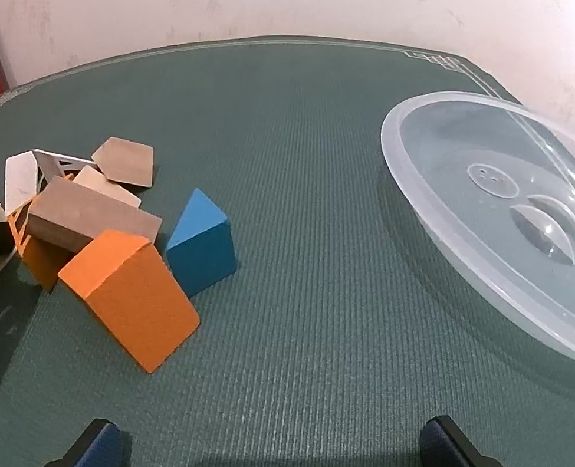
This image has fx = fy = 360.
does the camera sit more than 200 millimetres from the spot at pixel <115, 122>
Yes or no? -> Yes.
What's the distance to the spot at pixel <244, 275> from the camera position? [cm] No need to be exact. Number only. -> 15
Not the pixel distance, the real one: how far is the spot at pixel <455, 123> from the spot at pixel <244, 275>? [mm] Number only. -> 182
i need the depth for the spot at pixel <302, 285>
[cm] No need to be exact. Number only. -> 15
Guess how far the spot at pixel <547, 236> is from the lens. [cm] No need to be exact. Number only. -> 17
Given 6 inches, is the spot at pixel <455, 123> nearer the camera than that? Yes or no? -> No.
